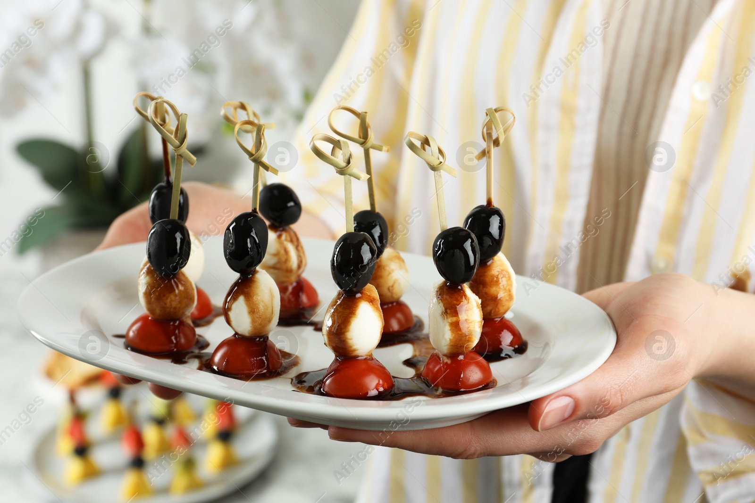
width of the black olive at (245, 242) (mm): 18
the cherry tomato at (356, 378) len (mm): 27
the black olive at (245, 242) actual length (mm): 26
straight-line distance the black olive at (245, 242) to the cherry tomato at (356, 378) (mm): 73
